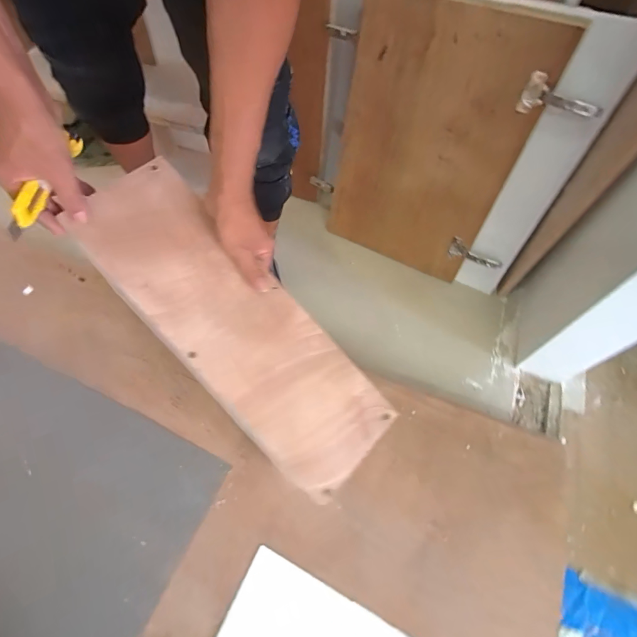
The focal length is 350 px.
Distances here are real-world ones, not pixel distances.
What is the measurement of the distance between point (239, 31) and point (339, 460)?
450 mm

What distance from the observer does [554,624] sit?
52.2 centimetres

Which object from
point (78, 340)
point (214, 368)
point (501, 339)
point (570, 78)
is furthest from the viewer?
point (501, 339)

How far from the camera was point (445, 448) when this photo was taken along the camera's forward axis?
2.178 feet

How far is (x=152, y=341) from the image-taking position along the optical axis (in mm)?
790

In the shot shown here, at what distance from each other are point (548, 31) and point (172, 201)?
65.0cm

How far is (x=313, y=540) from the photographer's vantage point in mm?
590

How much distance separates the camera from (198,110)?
92.6 cm

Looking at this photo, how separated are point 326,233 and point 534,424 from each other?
722mm

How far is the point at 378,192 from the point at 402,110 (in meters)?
0.184

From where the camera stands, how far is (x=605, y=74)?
1.950 ft

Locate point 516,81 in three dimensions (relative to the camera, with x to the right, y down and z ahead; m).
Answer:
(0.349, -0.417, 0.636)

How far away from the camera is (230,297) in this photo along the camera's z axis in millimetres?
428

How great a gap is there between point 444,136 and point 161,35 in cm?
70.4

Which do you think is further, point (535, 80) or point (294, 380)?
point (535, 80)

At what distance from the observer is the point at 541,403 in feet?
2.688

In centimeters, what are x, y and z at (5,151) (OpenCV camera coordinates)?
(-29.7, -15.8, 32.9)

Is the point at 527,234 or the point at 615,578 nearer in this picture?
the point at 615,578

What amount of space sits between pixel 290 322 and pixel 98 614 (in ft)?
1.913

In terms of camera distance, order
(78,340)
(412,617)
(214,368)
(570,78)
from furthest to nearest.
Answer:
(78,340) → (570,78) → (412,617) → (214,368)

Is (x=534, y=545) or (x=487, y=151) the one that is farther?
(x=487, y=151)

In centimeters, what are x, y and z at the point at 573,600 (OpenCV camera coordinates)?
(43.4, 48.2, 61.0)

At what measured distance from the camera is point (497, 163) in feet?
2.365
